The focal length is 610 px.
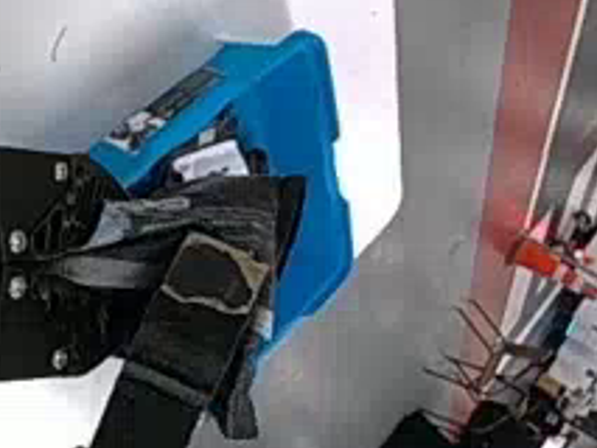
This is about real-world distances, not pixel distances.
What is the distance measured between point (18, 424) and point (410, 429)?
15.110 feet

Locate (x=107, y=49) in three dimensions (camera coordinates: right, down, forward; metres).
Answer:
(-0.122, -0.113, 0.404)

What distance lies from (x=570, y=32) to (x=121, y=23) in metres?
3.702

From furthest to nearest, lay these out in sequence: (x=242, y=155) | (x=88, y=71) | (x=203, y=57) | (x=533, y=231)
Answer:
(x=533, y=231), (x=242, y=155), (x=203, y=57), (x=88, y=71)

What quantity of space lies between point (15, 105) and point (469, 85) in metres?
2.697

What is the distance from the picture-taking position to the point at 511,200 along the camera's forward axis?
4.278 metres

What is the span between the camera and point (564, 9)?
329.8 cm

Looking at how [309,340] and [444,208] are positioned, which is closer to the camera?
[309,340]

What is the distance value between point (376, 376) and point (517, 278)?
2.239m

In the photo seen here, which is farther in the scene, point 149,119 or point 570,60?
point 570,60

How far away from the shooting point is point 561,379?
780.0cm

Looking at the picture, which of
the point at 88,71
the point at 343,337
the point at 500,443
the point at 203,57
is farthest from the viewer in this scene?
the point at 500,443

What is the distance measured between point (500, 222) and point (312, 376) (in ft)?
6.694

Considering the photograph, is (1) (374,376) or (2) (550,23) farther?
(1) (374,376)

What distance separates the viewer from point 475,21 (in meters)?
2.571

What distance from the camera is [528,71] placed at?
332.1 centimetres

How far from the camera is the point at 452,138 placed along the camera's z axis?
2.972 meters

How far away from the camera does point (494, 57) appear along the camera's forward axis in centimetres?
289.1

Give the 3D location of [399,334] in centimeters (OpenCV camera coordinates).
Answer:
(65.6, 72.0, 386.9)

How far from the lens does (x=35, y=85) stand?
0.380m

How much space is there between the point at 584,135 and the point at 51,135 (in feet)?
16.830

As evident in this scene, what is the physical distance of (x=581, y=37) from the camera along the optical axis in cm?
367.6

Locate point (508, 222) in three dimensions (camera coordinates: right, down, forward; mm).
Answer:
(1589, -8, 4517)
